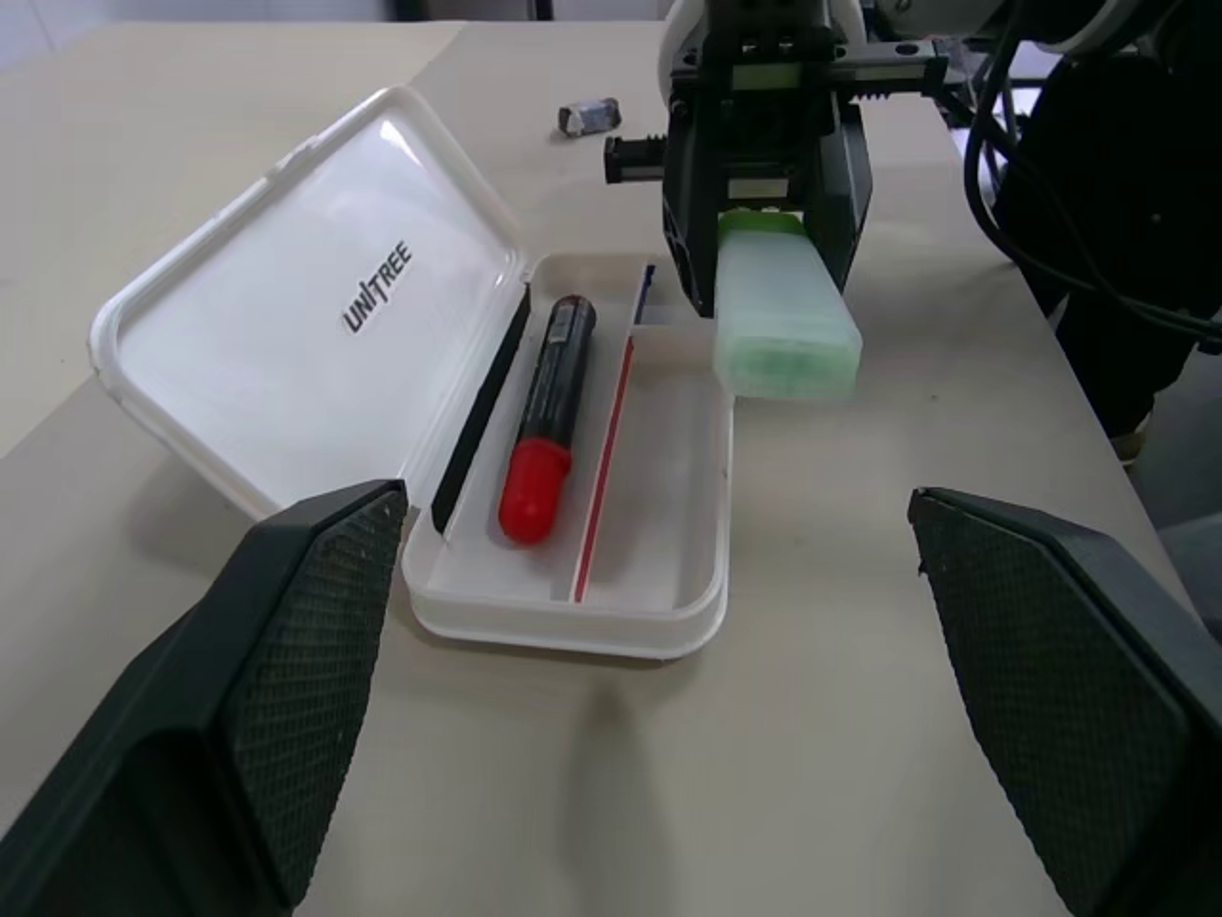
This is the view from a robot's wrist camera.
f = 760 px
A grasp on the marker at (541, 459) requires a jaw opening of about 16 mm.
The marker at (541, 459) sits 222 mm from the camera.
